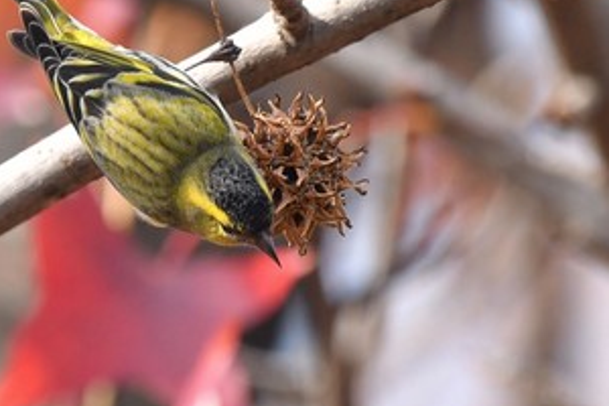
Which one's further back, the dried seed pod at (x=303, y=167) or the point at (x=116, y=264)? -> The more distant is the point at (x=116, y=264).
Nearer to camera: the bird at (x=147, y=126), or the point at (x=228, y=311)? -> I'd say the bird at (x=147, y=126).
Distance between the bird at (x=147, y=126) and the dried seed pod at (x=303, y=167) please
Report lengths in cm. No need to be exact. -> About 6 centimetres apart.
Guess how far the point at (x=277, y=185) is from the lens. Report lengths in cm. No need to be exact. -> Roughly 63 centimetres from the viewpoint.
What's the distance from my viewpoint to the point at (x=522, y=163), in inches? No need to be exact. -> I'd say 38 inches.
